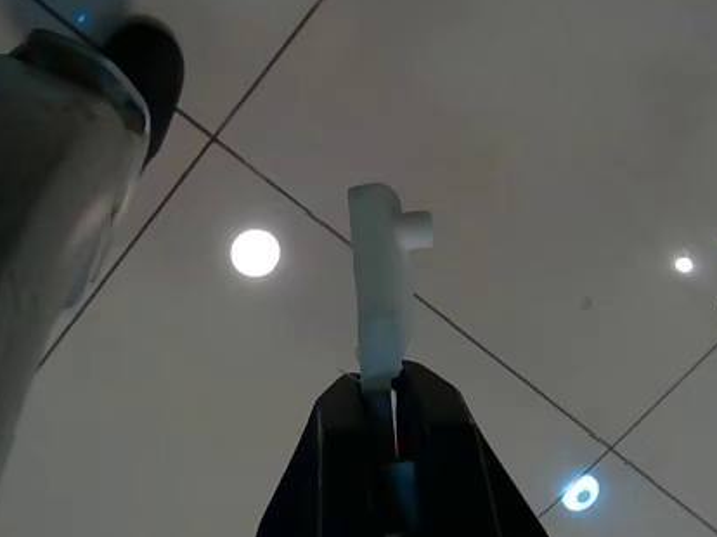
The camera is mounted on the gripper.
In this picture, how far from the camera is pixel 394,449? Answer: 88 millimetres
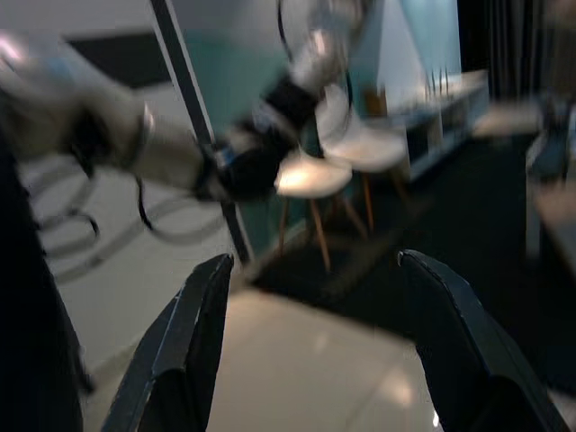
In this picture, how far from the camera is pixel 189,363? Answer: 69 millimetres
